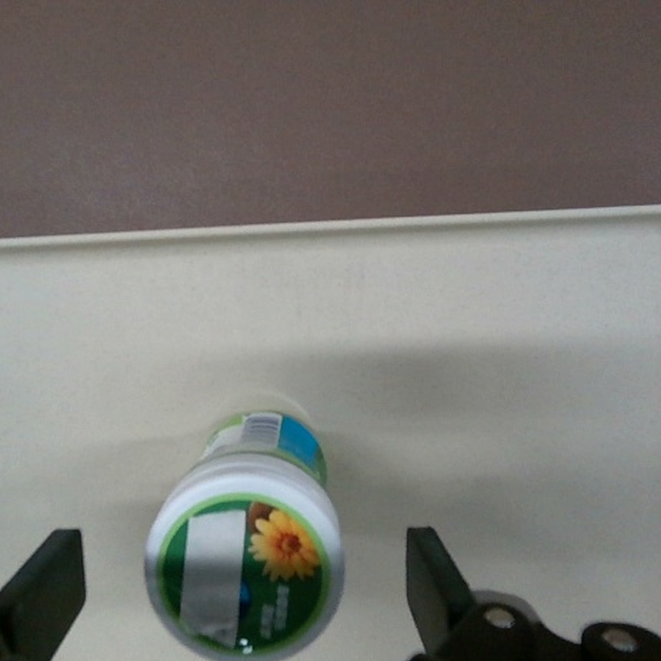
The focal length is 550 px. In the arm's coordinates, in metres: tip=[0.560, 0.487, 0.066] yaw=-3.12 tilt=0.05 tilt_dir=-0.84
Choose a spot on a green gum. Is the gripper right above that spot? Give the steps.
Green gum: at (244, 567)
Going straight down, the gripper lands at: (247, 532)
Gap right in the image ≈ 0.000 m
Gap up in the image ≈ -0.004 m
Image right, in the arm's axes = (cos(yaw), sin(yaw)) = (cos(-3.12), sin(-3.12)) = (-1.000, -0.022)
Image up, in the arm's axes = (-sin(yaw), cos(yaw)) = (0.022, -1.000)
Move = gap right × image right + gap up × image up = 0.000 × (-1.000, -0.022) + (-0.004) × (0.022, -1.000) = (0.000, 0.004) m
Target = tip + move = (0.560, 0.487) + (0.000, 0.004) = (0.560, 0.491) m
Distance to move = √(0.000² + 0.004²) = 0.004 m
Lined up (within 0.02 m)? 0.004 < 0.02, so yes
